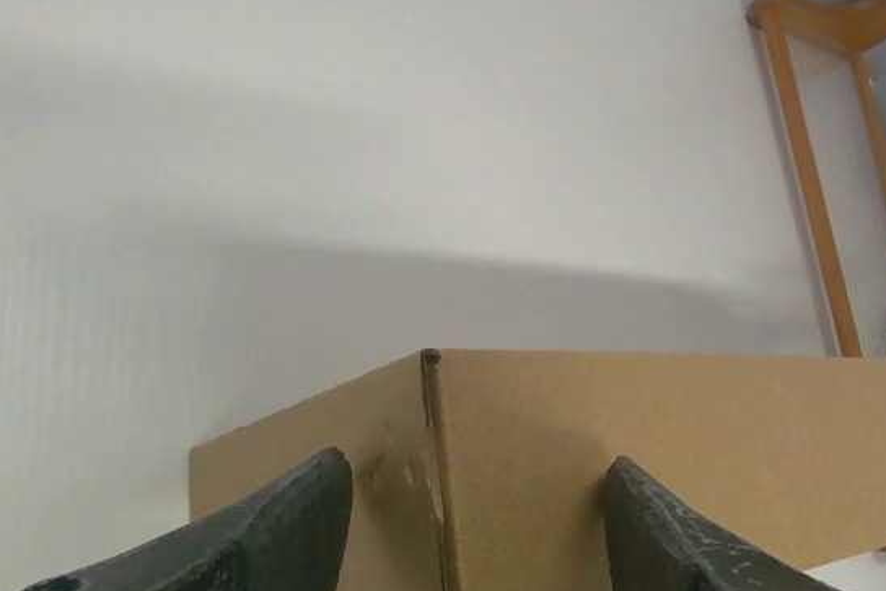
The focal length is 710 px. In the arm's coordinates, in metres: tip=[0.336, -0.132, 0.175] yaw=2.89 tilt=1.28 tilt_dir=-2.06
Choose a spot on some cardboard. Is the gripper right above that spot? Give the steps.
Cardboard: pixel (479, 435)
Spot straight below the gripper: (475, 460)
Error right in the image ≈ -0.008 m
Error up in the image ≈ 0.002 m
Image right, in the arm's axes = (cos(yaw), sin(yaw)) = (cos(2.89), sin(2.89)) = (-0.969, 0.249)
Image up, in the arm's axes = (-sin(yaw), cos(yaw)) = (-0.249, -0.969)
Move = error right * image right + error up * image up = -0.008 * (-0.969, 0.249) + 0.002 * (-0.249, -0.969) = (0.007, -0.004) m
New position = tip + move = (0.336, -0.132) + (0.007, -0.004) = (0.343, -0.136) m
Length of the move = sqrt(0.007^2 + (-0.004)^2) = 0.008 m
Lined up (within 0.02 m)? 0.008 < 0.02, so yes
